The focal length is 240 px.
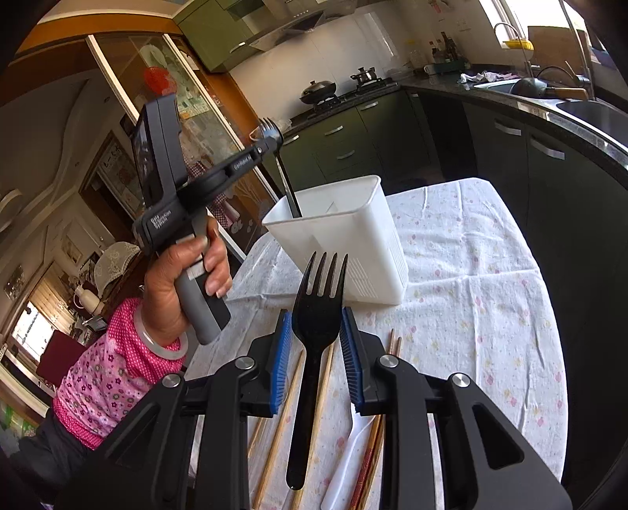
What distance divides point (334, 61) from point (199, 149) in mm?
1475

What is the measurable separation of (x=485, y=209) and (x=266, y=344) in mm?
405

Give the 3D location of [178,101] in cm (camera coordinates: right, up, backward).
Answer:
(-84.9, 100.6, -112.3)

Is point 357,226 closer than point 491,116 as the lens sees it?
Yes

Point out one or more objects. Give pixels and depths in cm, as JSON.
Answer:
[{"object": "white plastic spoon", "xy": [344, 463], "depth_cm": 18.3}, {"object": "table", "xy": [490, 314], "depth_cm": 21.9}, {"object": "basket", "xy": [364, 251], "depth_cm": 24.5}]

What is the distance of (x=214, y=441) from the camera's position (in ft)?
0.150

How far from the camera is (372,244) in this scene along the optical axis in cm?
23.3

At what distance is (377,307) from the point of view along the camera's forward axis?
31.4 centimetres

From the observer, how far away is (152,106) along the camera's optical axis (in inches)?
4.93

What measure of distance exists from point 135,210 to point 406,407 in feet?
13.468

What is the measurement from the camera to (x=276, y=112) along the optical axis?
6.613ft

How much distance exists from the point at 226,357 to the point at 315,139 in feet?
5.599

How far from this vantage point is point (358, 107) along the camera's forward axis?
4.870ft

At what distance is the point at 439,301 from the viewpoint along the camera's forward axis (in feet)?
0.885

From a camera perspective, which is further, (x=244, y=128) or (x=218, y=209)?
(x=244, y=128)

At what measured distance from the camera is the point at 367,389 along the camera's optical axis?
69 millimetres

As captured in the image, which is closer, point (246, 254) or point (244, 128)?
point (246, 254)

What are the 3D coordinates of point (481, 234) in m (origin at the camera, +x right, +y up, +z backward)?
(0.255, 0.037, -0.298)
